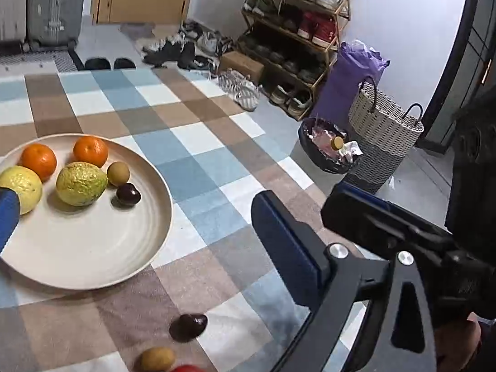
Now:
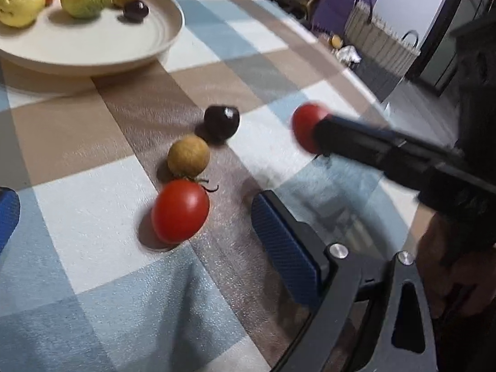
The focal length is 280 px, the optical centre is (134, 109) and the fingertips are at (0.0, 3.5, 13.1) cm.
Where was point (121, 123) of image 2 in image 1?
[109, 325]
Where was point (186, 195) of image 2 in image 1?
out of view
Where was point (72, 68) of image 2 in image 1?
[66, 287]
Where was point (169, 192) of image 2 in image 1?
out of view
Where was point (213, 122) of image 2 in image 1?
[184, 328]
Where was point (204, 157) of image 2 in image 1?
[168, 364]
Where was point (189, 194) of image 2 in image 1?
out of view
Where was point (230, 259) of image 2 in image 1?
out of view
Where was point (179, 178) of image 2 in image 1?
out of view
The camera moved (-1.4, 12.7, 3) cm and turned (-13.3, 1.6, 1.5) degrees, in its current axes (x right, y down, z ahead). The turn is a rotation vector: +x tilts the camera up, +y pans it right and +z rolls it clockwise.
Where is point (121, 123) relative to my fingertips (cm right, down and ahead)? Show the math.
Same point in image 1: (109, 325)
Lens distortion: too large to triangulate
Estimated depth ≈ 18.9 cm
Right of the camera = (x - centre x) × depth / focal length = (121 - 134) × 18.9 / 280 = -0.9 cm
Down from the camera = (y - centre y) × depth / focal length = (123 - 109) × 18.9 / 280 = 0.9 cm
From the fingertips = (right, down, depth) - fingertips = (-0.9, 0.9, 18.9) - (0.0, 3.5, 13.1) = (-0.9, -2.6, 5.8) cm
Would closing now pinch that exact spot? no
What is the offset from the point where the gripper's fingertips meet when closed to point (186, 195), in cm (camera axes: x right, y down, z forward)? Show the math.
Same point in image 1: out of view, so can't triangulate
Estimated depth ≈ 13.0 cm
Right of the camera ≈ 2.5 cm
Down from the camera ≈ 4.2 cm
From the fingertips = (right, down, depth) - fingertips = (2.5, 4.2, 13.0) - (0.0, 3.5, 13.1) = (2.5, 0.7, -0.1) cm
Would closing now pinch that exact spot? maybe
